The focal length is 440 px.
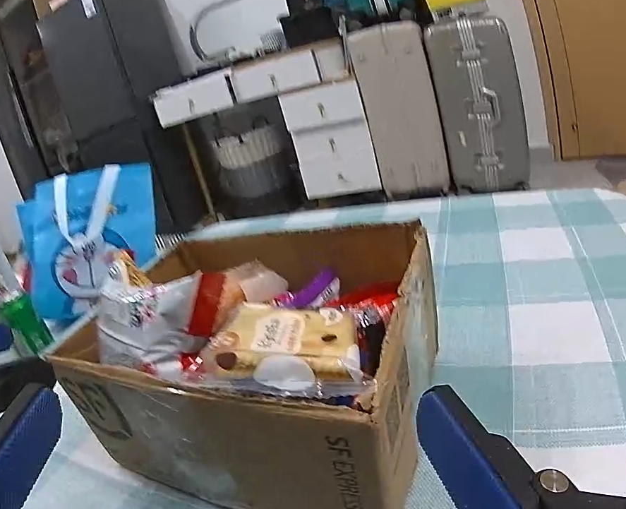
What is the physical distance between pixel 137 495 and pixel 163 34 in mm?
2829

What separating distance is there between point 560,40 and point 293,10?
1.438 m

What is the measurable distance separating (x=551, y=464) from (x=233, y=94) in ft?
7.131

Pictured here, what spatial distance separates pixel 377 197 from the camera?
216.8 cm

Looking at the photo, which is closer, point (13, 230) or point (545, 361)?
point (545, 361)

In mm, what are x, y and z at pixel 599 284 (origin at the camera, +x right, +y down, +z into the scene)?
(276, 25, 347)

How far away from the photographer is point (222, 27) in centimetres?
237.2

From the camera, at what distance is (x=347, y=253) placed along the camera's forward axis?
30.8 centimetres

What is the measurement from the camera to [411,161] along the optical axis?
1.984 metres

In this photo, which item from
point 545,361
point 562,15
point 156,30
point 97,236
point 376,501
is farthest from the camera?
point 156,30

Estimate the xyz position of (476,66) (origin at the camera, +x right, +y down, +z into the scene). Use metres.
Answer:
(0.729, -0.798, 1.649)

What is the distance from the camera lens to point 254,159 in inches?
88.87

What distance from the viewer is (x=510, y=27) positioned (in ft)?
6.349

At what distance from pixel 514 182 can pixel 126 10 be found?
7.746ft

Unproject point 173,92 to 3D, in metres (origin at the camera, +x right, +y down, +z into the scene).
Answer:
(-0.736, -0.894, 2.167)

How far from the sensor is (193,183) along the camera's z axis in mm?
2596

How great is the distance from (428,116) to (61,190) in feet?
5.251

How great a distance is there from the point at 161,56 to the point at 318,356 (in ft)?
9.056

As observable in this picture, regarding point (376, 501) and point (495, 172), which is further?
point (495, 172)

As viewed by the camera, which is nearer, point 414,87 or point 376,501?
point 376,501

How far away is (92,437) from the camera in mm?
312

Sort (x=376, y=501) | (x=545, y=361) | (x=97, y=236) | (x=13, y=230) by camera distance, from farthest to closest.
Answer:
1. (x=13, y=230)
2. (x=97, y=236)
3. (x=545, y=361)
4. (x=376, y=501)

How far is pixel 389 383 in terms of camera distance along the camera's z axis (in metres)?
0.162
